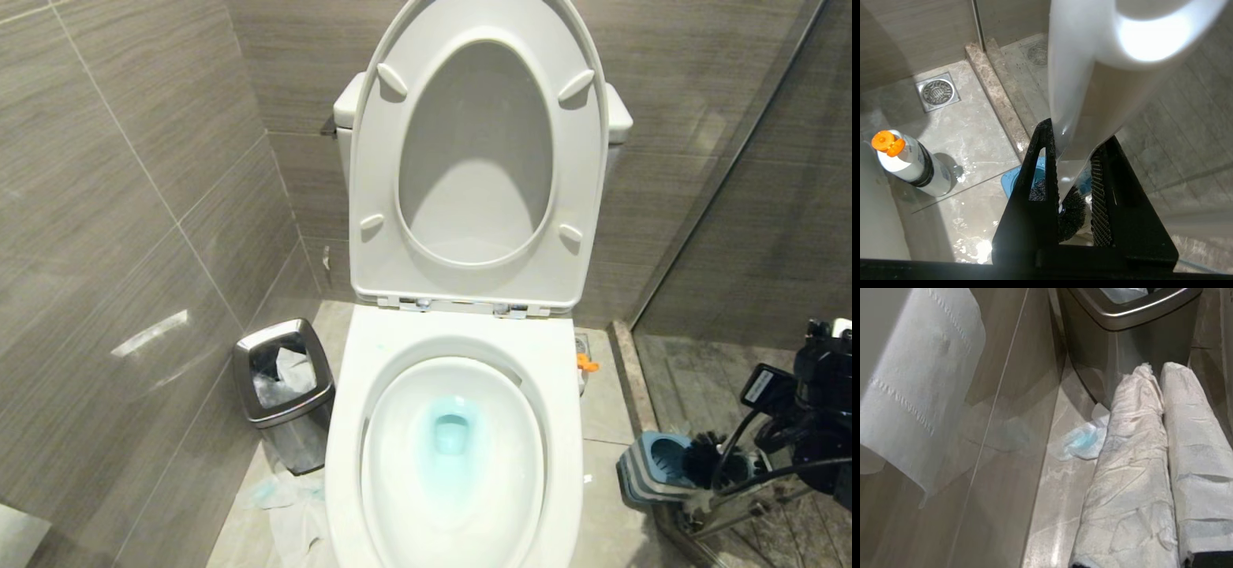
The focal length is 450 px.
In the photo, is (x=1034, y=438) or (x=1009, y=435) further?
(x=1034, y=438)

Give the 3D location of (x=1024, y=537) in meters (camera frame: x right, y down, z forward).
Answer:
(-0.033, 0.182, 0.762)

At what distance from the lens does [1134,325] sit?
1.969ft

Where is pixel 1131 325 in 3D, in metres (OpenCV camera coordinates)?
(0.120, -0.141, 0.600)

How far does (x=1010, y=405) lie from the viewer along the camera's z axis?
643mm

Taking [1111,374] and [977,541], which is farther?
[1111,374]

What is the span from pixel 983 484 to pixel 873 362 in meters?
0.393

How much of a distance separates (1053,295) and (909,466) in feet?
2.084

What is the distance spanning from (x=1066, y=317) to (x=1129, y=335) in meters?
0.144

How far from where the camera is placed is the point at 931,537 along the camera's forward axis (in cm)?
47.0

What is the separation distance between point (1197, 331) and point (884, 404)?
83.3 cm

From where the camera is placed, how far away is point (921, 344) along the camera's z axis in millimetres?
221

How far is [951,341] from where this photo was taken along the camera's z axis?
240 mm

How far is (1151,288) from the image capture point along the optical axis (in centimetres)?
71.8

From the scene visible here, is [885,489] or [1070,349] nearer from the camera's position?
[885,489]

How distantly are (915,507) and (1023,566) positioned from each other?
1.235 ft

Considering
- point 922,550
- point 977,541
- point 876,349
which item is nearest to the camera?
point 876,349

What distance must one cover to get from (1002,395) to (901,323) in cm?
39.7

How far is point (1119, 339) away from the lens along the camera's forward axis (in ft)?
2.053

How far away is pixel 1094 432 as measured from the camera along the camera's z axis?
84.3 centimetres

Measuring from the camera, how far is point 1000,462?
63.0 centimetres

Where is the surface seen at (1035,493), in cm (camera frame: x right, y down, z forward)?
(-1.5, 11.7, 81.1)

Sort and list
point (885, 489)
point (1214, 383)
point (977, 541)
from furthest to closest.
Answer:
point (1214, 383), point (977, 541), point (885, 489)
